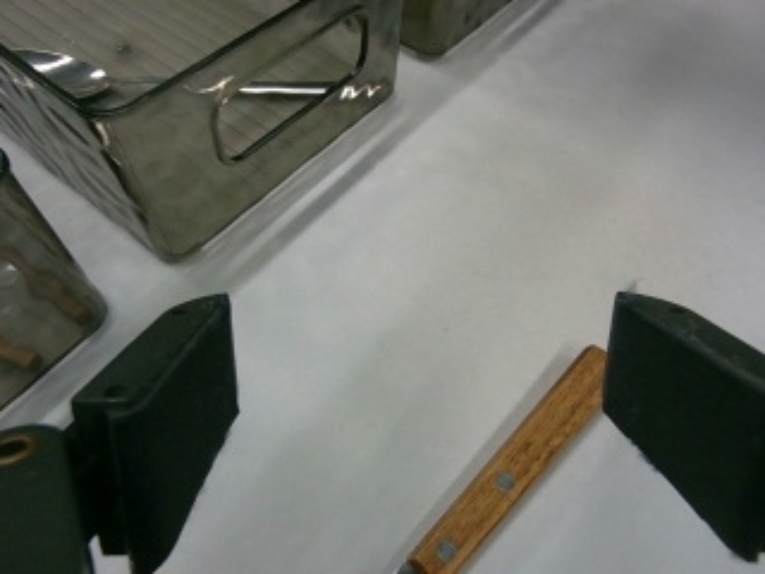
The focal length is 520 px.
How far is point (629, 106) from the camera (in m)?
0.28
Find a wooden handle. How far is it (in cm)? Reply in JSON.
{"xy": [567, 407], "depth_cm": 17.4}
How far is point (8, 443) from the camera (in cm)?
6.2
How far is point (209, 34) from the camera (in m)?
0.29
